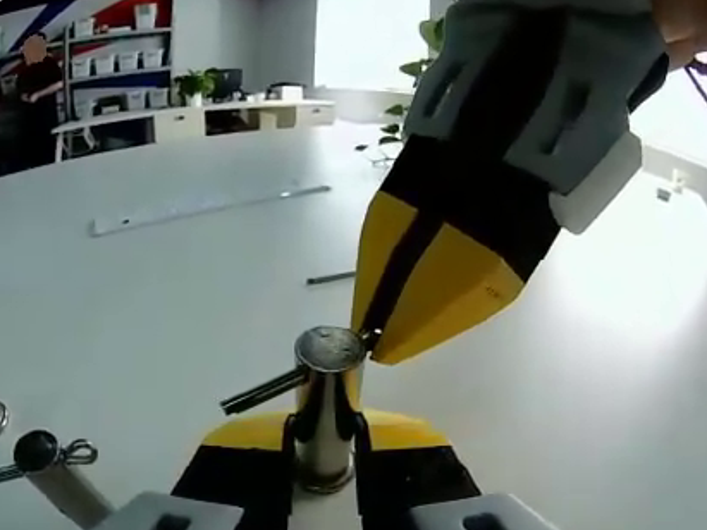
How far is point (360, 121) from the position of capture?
371.6 centimetres

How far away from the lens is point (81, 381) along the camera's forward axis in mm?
142

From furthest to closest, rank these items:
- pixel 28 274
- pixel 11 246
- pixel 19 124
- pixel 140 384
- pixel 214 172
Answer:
pixel 19 124
pixel 214 172
pixel 11 246
pixel 28 274
pixel 140 384

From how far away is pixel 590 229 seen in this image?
1.371ft

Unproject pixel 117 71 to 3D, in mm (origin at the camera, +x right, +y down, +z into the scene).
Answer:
(-3196, -2686, 3723)

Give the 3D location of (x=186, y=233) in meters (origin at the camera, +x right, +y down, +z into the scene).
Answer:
(-0.156, -0.029, 0.315)

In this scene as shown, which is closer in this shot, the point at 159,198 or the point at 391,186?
the point at 391,186

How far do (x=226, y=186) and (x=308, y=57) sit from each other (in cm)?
450.0

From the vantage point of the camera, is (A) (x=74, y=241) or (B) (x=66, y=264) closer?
(B) (x=66, y=264)

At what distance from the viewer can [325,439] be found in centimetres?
10.7

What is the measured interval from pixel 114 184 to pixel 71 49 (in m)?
5.319

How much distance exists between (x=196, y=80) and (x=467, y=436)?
139.60 inches

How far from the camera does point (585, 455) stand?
129 mm

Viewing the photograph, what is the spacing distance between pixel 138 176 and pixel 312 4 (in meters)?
4.618

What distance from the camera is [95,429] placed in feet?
0.393

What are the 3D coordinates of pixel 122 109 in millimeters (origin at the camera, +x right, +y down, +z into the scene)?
(-3153, -2164, 3967)

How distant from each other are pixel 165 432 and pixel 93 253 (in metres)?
0.217

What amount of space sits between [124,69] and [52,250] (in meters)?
5.267

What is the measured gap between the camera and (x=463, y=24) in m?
0.109

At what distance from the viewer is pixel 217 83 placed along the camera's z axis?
10.769 ft

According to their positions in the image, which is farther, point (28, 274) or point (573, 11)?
point (28, 274)

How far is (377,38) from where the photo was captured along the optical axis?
3.245m

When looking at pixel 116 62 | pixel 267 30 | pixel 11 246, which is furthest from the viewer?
pixel 267 30
